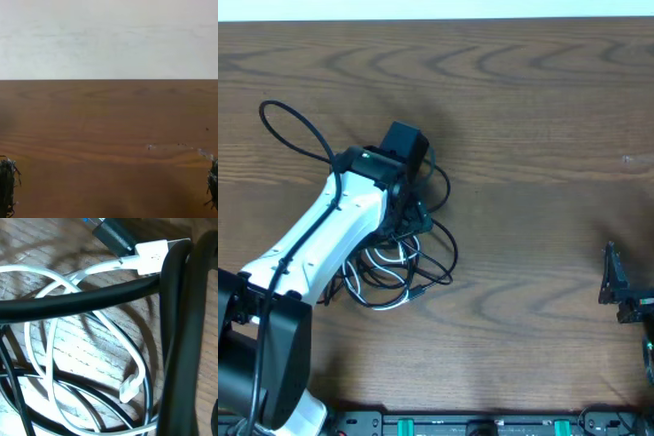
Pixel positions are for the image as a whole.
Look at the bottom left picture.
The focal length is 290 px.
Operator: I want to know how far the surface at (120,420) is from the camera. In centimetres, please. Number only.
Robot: 17.6
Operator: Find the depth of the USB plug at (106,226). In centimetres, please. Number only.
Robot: 12.3
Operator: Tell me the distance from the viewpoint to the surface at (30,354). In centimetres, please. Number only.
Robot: 14.6
